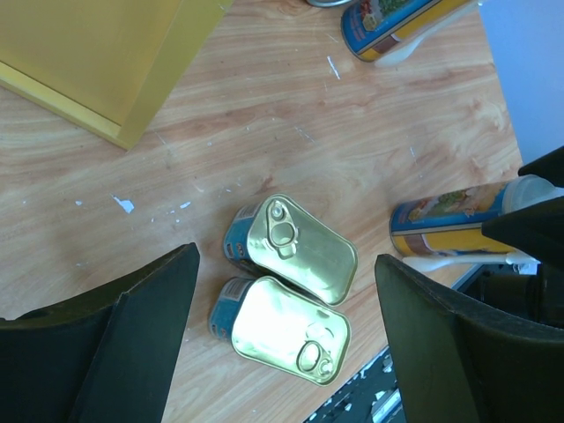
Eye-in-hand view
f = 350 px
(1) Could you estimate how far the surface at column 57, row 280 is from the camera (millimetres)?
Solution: It's roughly 213 millimetres from the lens.
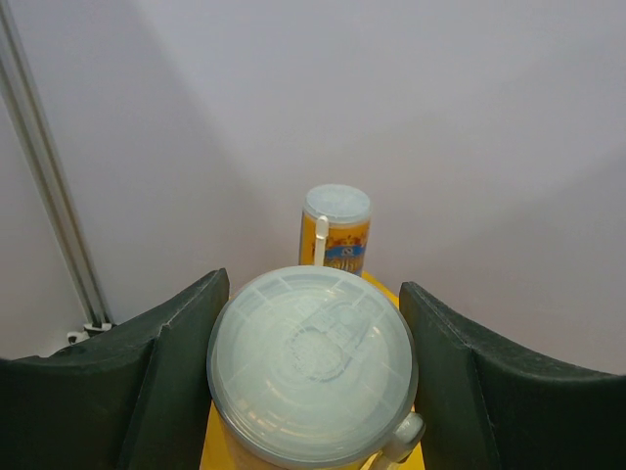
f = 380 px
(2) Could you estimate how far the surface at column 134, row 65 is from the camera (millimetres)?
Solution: It's roughly 500 millimetres from the lens.
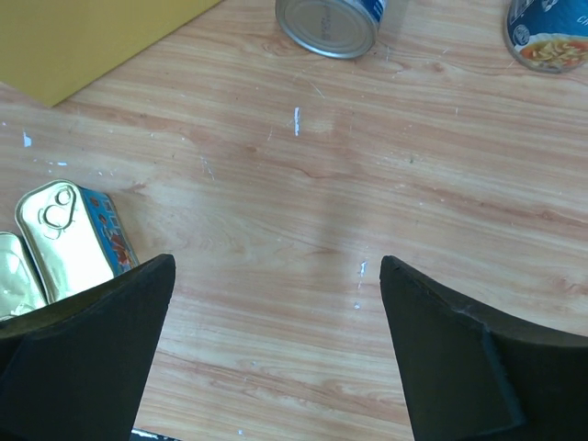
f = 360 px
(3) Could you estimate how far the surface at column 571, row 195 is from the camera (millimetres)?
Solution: It's roughly 306 millimetres from the lens.
